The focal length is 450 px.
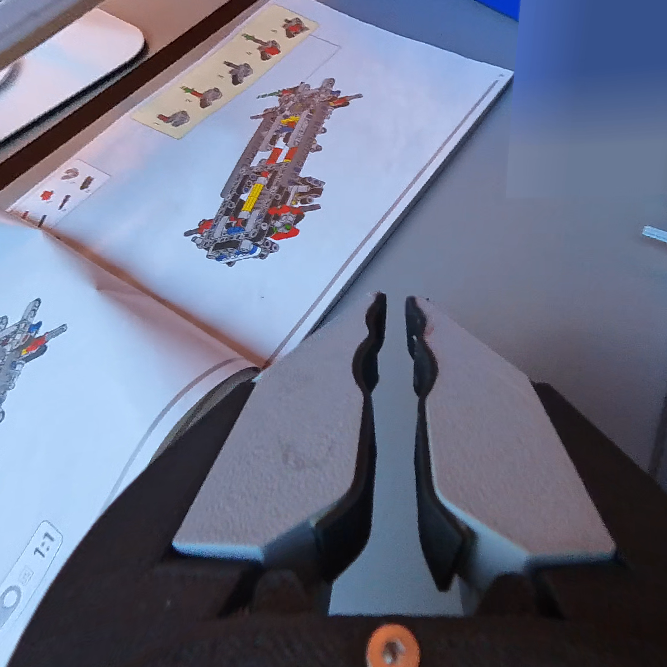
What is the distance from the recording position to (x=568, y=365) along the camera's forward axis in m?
0.193

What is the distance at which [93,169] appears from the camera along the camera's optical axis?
0.290 metres

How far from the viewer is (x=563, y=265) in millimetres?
218

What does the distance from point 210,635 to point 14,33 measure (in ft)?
0.962

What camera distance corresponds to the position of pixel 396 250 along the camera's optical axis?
23.8 centimetres

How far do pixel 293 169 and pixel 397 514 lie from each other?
19.8cm

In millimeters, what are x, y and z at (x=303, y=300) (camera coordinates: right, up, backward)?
(-13, 16, -226)

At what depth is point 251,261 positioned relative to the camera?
0.796 ft

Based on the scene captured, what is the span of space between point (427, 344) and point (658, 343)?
15.5 cm

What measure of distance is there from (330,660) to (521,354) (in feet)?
0.577

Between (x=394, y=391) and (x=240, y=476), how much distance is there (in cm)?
13.0

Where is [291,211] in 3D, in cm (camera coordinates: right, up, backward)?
(-2.1, 6.6, -25.4)

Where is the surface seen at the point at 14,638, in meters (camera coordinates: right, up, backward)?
(-0.099, -0.098, -0.159)

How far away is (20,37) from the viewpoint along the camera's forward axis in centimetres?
24.9

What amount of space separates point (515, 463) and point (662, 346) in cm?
17.0

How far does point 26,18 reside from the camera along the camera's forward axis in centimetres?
24.5

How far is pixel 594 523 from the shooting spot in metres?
0.062

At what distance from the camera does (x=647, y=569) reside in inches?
2.19
